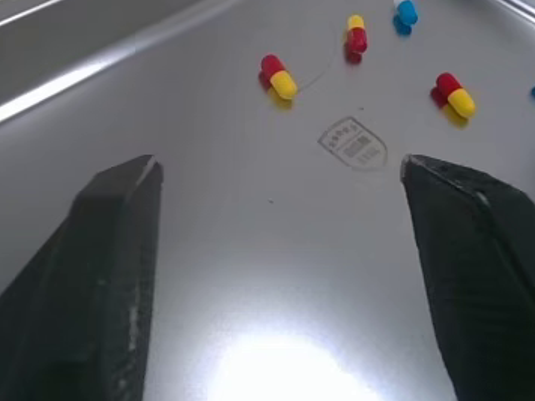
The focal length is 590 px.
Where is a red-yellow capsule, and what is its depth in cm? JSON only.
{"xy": [272, 69], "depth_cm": 22.2}
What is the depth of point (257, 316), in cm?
16.0
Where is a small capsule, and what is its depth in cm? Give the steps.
Position in the image: (447, 84)
Edges: (439, 75), (472, 114)
Span in pixels = √((472 - 439)² + (114 - 75)²) = 51 px
Physical span ≈ 2.0 cm
Distance = focal length · physical span / span in pixels = 590 · 2.0 / 51 = 23.1 cm
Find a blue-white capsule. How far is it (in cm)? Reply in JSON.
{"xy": [406, 12], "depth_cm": 25.6}
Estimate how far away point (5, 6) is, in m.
0.195
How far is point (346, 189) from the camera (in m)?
0.194
